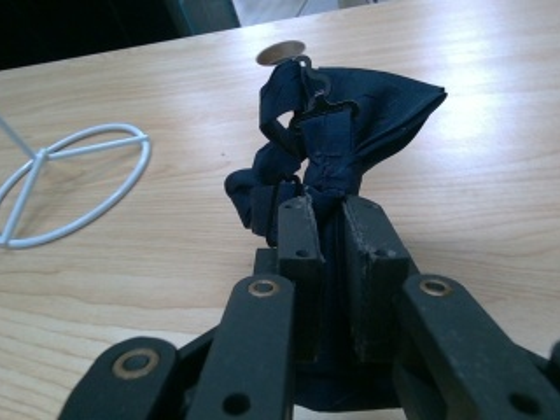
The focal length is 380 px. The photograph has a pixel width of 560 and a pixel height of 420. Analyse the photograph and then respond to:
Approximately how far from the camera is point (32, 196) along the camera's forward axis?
311mm

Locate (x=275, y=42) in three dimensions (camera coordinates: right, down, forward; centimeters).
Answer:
(-0.4, -17.1, 38.9)

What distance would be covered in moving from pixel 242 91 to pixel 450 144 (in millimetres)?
187

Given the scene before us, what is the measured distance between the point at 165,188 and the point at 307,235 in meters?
0.204

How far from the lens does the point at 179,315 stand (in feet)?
0.633

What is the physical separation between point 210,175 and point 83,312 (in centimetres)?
11.3

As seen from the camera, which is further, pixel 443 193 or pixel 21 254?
pixel 21 254

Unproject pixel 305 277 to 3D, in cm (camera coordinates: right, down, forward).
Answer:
(0.5, 1.4, 7.7)

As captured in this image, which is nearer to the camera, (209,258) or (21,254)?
(209,258)

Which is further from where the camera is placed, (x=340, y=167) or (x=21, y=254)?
(x=21, y=254)

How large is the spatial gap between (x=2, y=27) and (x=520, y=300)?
1.559 meters

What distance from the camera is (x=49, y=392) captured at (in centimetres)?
18.4

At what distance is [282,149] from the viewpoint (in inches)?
5.27

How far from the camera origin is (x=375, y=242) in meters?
0.079

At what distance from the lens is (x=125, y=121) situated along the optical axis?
1.174ft

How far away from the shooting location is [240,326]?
0.061 m

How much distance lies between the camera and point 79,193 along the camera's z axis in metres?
0.295
